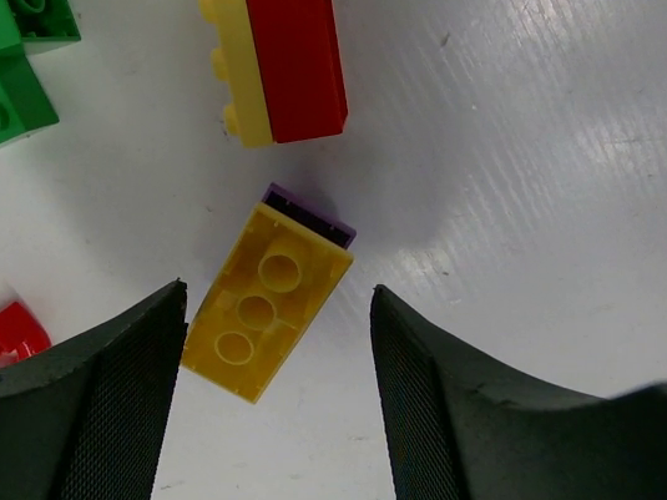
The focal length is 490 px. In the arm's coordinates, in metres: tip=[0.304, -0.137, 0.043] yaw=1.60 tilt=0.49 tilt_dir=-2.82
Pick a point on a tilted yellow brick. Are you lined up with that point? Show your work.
Tilted yellow brick: pixel (267, 302)
Spot straight below the gripper: (277, 294)
Error right in the picture ≈ -0.002 m
Error up in the picture ≈ -0.001 m
Picture right, in the arm's axes = (cos(yaw), sin(yaw)) = (cos(1.60), sin(1.60)) = (-0.029, 1.000)
Picture up, in the arm's axes = (-sin(yaw), cos(yaw)) = (-1.000, -0.029)
Move = error right × picture right + error up × picture up = -0.002 × (-0.029, 1.000) + (-0.001) × (-1.000, -0.029) = (0.001, -0.002) m
Target = tip + move = (0.304, -0.137) + (0.001, -0.002) = (0.305, -0.139) m
Distance to move = √(0.001² + (-0.002)²) = 0.002 m
Lined up (within 0.02 m)? 0.002 < 0.02, so yes
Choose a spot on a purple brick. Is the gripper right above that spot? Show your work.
Purple brick: pixel (312, 215)
Spot straight below the gripper: (277, 294)
Error right in the picture ≈ 0.009 m
Error up in the picture ≈ 0.022 m
Picture right, in the arm's axes = (cos(yaw), sin(yaw)) = (cos(1.60), sin(1.60)) = (-0.029, 1.000)
Picture up, in the arm's axes = (-sin(yaw), cos(yaw)) = (-1.000, -0.029)
Move = error right × picture right + error up × picture up = 0.009 × (-0.029, 1.000) + 0.022 × (-1.000, -0.029) = (-0.022, 0.008) m
Target = tip + move = (0.304, -0.137) + (-0.022, 0.008) = (0.282, -0.129) m
Distance to move = √((-0.022)² + 0.008²) = 0.023 m
Lined up (within 0.02 m)? 0.023 ≥ 0.02, so no
